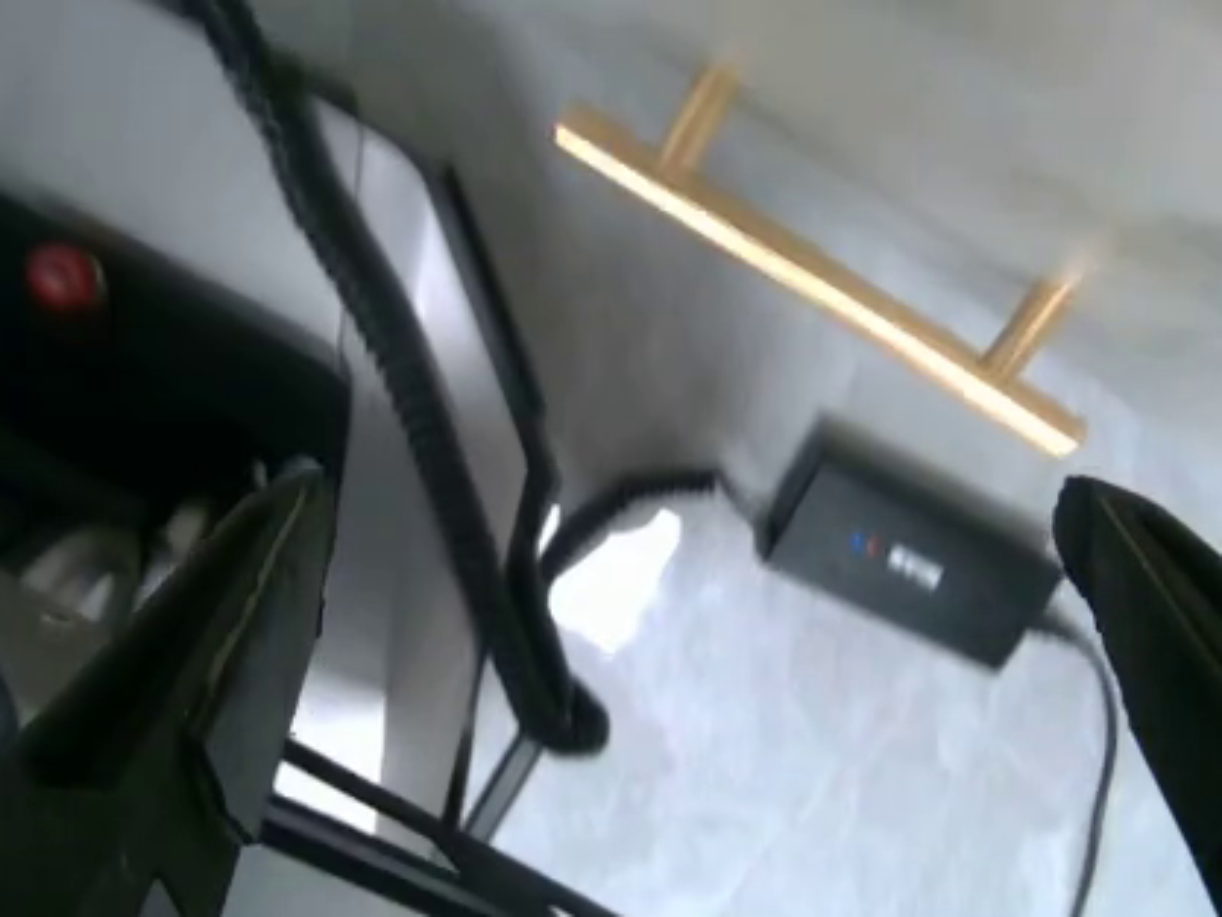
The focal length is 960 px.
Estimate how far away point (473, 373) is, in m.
0.436
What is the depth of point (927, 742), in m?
0.794
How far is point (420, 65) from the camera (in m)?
0.626
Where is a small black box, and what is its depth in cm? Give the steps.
Location: (880, 531)
Edge pixels: (779, 486), (1045, 610)
Size in pixels = √((1045 − 779)² + (610 − 486)²) = 293 px
Physical size ≈ 22.3 cm
Distance from the camera = focal length × physical size ÷ size in pixels = 960 × 22.3 ÷ 293 = 73.1 cm
